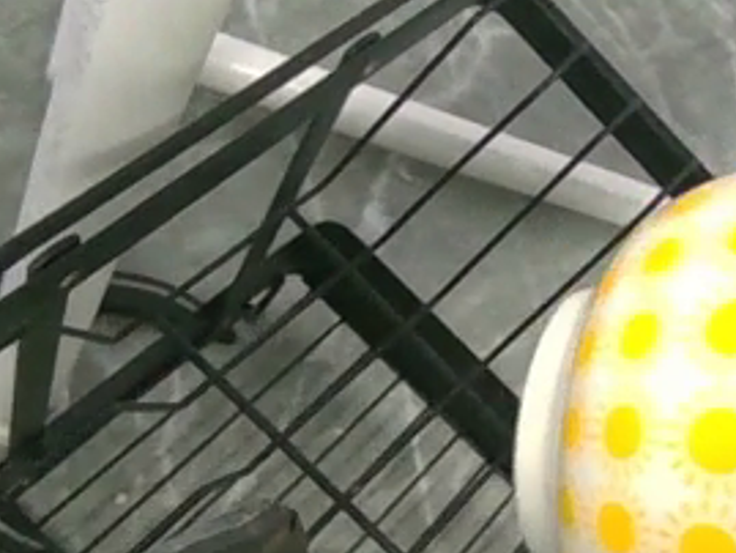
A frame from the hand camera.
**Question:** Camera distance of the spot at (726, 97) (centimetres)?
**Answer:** 70.1 centimetres

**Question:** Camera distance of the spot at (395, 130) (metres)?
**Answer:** 0.581 metres

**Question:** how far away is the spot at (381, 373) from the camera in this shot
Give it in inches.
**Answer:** 21.7 inches

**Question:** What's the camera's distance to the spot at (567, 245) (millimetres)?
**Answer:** 616 millimetres

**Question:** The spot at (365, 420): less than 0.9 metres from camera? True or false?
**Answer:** true

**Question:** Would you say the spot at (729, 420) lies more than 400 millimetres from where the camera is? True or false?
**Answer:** false

